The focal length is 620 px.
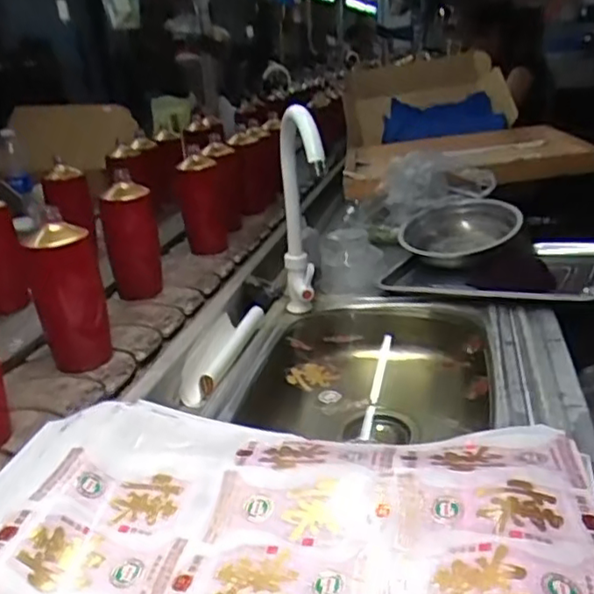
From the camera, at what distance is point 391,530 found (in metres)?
0.50

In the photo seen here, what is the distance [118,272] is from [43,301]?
259 millimetres

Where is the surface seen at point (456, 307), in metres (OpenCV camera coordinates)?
(0.239, 0.016, 0.930)

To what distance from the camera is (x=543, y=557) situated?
0.45 m

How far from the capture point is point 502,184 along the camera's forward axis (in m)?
1.31

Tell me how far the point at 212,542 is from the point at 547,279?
0.72m

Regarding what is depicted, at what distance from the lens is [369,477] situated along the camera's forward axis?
0.55 meters

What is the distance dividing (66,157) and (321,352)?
1.40 m

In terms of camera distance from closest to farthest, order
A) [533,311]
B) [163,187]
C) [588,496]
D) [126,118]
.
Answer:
1. [588,496]
2. [533,311]
3. [163,187]
4. [126,118]

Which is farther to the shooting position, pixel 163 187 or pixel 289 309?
pixel 163 187

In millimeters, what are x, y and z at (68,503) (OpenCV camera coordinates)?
(-203, 183, 553)

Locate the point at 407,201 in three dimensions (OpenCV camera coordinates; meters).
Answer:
(0.213, -0.183, 1.196)

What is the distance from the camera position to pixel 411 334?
98.0cm

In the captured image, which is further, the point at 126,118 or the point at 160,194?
the point at 126,118

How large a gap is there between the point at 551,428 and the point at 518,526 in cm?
16.2

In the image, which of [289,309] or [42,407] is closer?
[42,407]

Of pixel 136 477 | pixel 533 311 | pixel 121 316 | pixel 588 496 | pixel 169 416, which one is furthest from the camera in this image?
pixel 121 316

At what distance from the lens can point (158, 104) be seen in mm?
2116

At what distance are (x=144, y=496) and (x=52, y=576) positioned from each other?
0.10 metres

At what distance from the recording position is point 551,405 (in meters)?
0.66

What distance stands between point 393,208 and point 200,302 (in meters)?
0.40

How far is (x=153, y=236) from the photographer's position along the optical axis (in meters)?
1.02

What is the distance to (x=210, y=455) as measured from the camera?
615 millimetres
